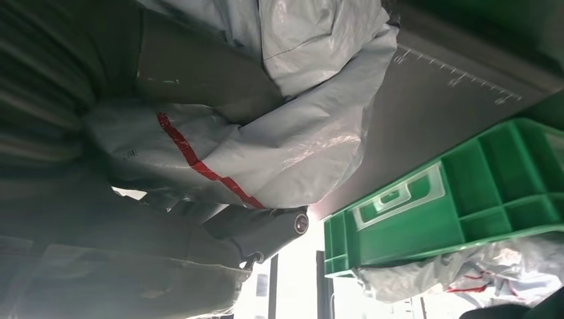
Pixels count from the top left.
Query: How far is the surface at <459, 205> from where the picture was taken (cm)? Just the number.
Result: 27.1
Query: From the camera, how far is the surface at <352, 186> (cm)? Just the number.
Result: 36.1
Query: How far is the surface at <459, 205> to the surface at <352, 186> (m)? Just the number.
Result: 0.121
